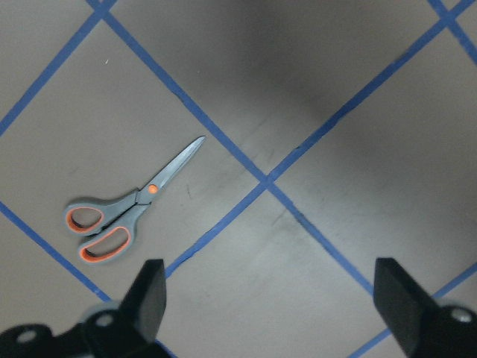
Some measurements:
If arms enter from the left and right edges of the photo and the nearer arm always does the grasp, should the left arm take the handle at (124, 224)? yes
To move the handle closer to the middle of the picture, which way would it have to go, left or right? right
